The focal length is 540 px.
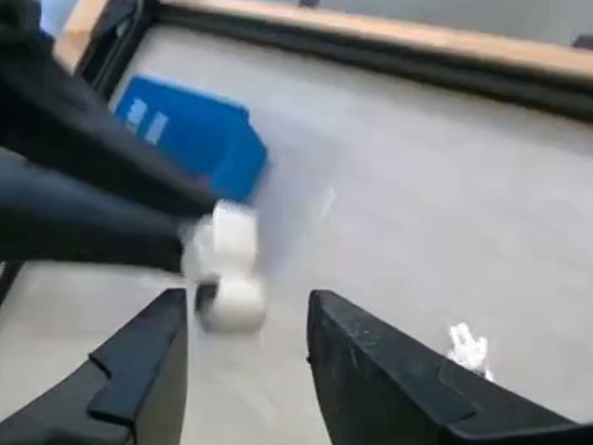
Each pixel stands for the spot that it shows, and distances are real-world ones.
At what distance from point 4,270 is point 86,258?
52.6cm

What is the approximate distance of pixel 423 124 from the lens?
1.238 feet

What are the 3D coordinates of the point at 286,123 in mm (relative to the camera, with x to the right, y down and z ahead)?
(-9, -79, 436)

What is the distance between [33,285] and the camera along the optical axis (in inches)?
21.38

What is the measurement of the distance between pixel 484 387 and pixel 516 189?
28.5 centimetres

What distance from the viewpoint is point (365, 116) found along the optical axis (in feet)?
1.320

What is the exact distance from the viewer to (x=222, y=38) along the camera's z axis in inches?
20.05

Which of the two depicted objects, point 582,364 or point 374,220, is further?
point 374,220

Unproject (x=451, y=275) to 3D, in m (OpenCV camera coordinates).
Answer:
(0.090, 0.031, 0.337)

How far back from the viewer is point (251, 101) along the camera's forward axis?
1.519 ft

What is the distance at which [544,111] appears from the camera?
34.2 cm

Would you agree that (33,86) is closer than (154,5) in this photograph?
Yes

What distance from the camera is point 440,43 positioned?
379mm

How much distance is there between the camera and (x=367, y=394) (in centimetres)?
8.1

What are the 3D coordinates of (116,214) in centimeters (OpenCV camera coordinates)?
(-4.0, -0.2, 11.5)

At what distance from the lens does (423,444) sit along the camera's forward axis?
6.7 centimetres

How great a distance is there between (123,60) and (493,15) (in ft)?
3.368

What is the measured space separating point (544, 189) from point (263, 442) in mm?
233

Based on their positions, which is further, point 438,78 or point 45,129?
point 438,78

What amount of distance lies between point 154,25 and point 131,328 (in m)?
0.552

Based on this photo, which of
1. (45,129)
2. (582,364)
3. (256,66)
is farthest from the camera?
(256,66)

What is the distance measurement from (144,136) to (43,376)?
9.95 inches

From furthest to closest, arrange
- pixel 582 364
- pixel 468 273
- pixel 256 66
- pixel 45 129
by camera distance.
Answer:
pixel 256 66 > pixel 468 273 > pixel 582 364 > pixel 45 129
